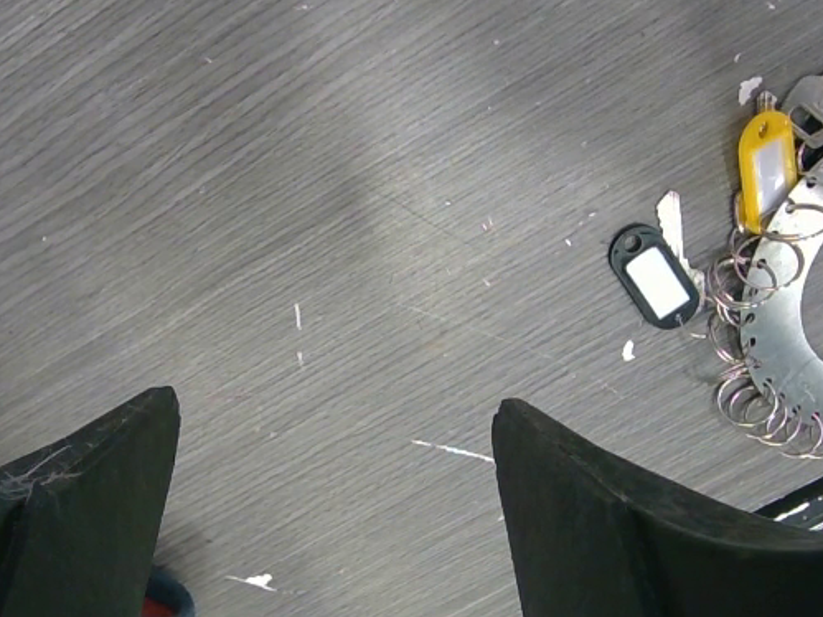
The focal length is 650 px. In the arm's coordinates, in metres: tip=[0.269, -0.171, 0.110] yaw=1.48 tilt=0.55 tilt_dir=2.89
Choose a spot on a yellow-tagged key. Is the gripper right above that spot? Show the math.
Yellow-tagged key: pixel (766, 144)
Spot straight below the gripper: (310, 286)
Offset right in the image ~ 0.166 m
Offset up in the image ~ 0.054 m
Image right, in the arm's axes = (cos(yaw), sin(yaw)) = (cos(1.48), sin(1.48)) = (0.091, 0.996)
Image up, in the arm's axes = (-sin(yaw), cos(yaw)) = (-0.996, 0.091)
Move = offset right * image right + offset up * image up = 0.166 * (0.091, 0.996) + 0.054 * (-0.996, 0.091) = (-0.039, 0.170) m
Goal = tip + move = (0.269, -0.171) + (-0.039, 0.170) = (0.230, -0.001) m
Length of the move = sqrt((-0.039)**2 + 0.170**2) = 0.174 m
Lined up (within 0.02 m)? 0.174 >= 0.02, so no
